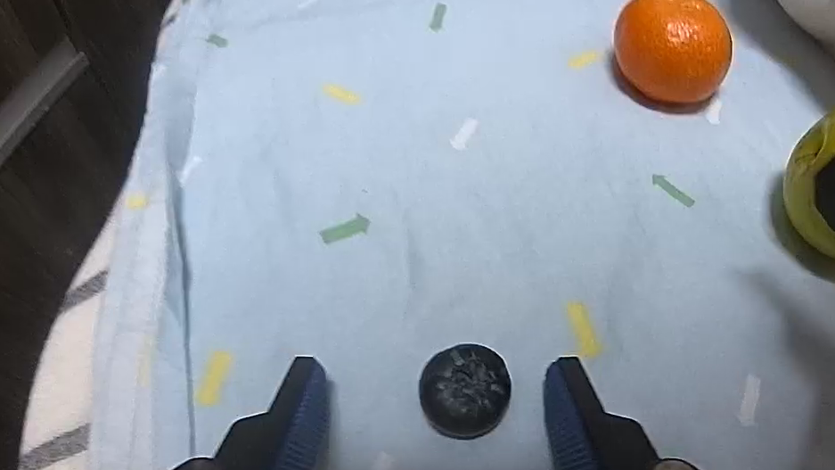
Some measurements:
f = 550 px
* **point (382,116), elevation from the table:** 0 millimetres
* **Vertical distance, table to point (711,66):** 19 millimetres
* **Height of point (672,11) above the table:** 31 millimetres
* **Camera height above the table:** 126 millimetres
